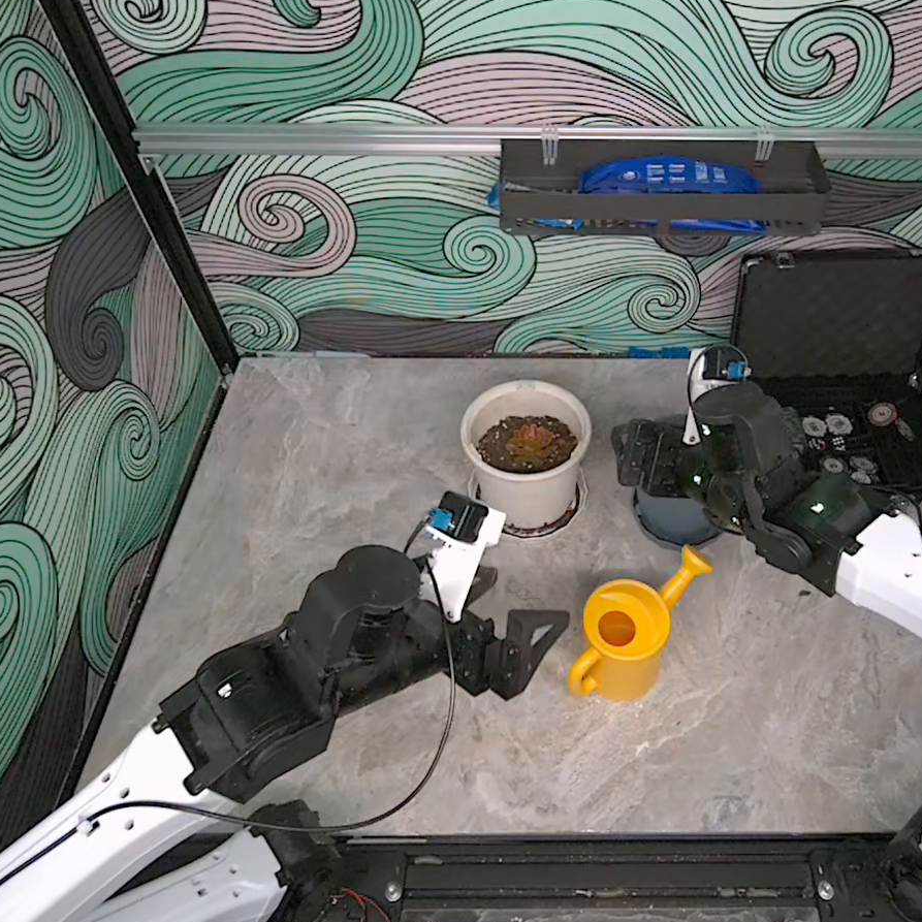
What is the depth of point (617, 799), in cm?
80.8
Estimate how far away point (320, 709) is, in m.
0.49
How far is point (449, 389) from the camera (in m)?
1.20
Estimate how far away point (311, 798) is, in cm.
81.4
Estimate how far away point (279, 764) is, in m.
0.47
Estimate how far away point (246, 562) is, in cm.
99.1
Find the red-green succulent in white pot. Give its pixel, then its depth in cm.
(518, 443), 97.9 cm
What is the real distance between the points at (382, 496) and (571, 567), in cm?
28.9
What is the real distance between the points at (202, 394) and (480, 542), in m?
0.81
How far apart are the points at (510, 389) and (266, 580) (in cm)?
40.3
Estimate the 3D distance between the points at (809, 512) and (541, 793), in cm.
46.6
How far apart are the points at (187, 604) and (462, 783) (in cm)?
42.6
